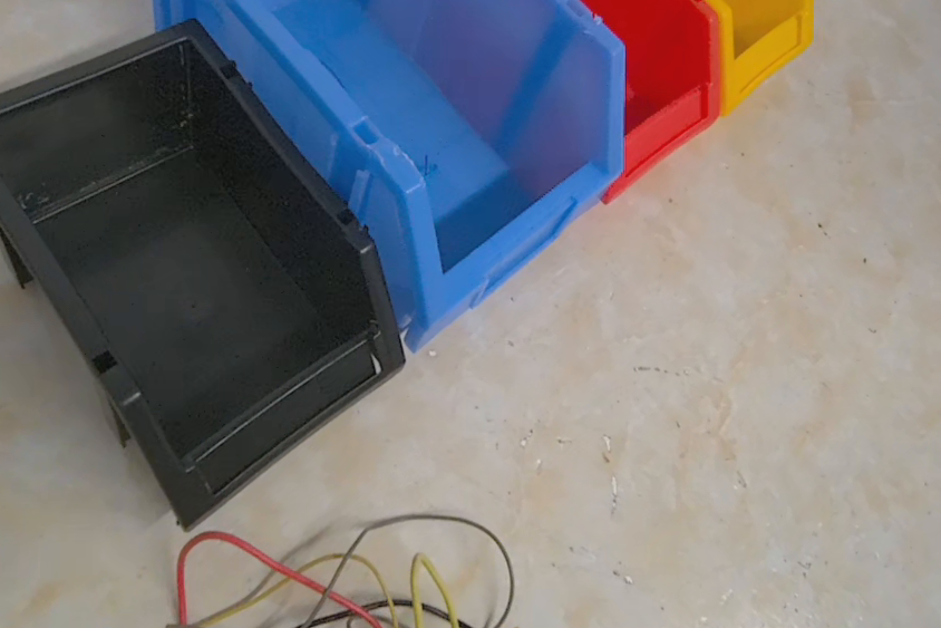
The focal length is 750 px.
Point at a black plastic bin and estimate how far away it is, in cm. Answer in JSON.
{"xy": [200, 258], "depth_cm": 37.6}
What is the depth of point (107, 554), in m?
0.311
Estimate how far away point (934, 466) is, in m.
0.438
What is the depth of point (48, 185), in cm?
35.9
